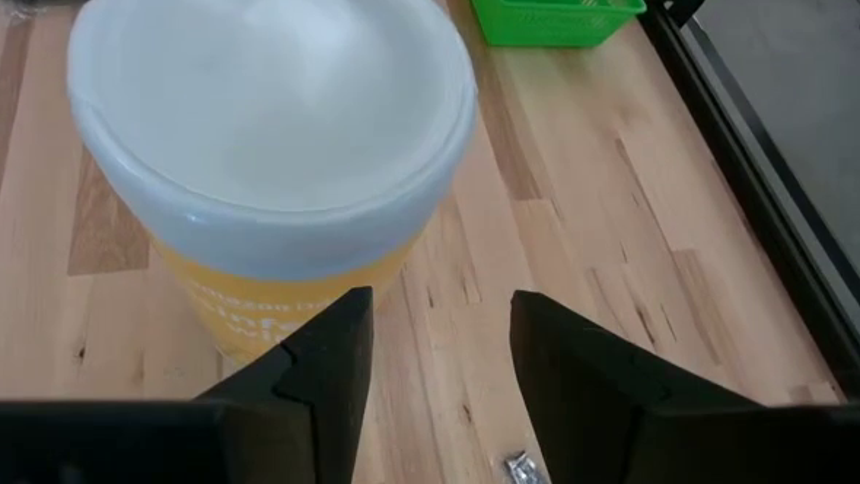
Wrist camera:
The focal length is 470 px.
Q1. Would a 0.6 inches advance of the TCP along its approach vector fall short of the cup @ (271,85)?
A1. yes

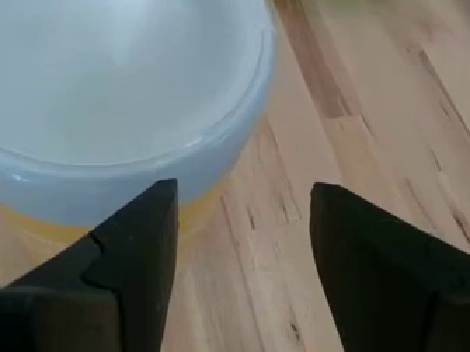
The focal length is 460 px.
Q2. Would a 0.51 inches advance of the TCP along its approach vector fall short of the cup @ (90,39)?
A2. yes

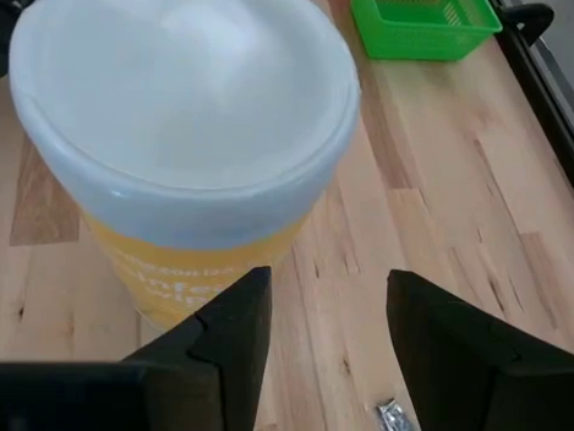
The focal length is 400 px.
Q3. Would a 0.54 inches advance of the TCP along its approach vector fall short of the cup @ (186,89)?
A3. yes

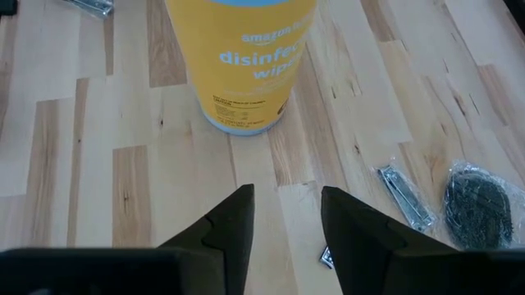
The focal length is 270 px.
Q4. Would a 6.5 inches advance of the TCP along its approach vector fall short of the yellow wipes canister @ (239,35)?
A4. no

